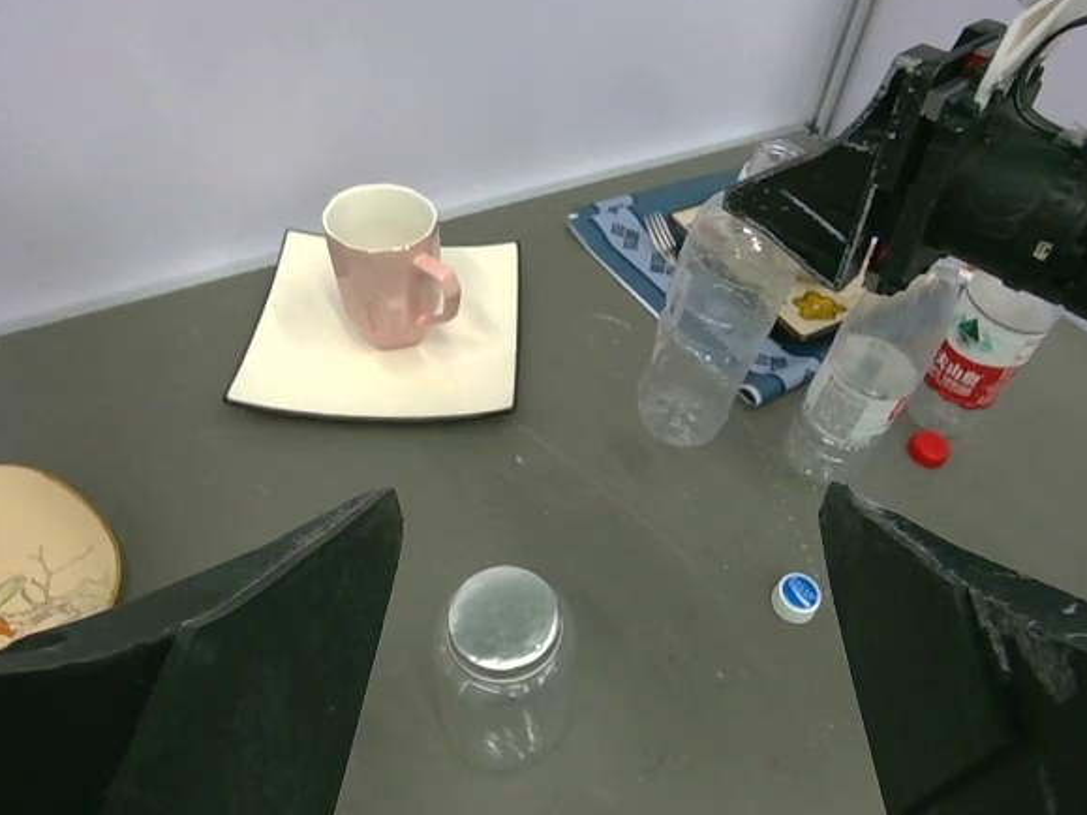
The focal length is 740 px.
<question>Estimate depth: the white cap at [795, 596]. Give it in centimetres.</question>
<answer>49.1 cm</answer>
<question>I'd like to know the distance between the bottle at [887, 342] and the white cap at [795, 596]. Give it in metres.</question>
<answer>0.178 m</answer>
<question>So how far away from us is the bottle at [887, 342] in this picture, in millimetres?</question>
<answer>471 mm</answer>
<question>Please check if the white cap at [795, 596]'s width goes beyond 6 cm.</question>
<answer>no</answer>
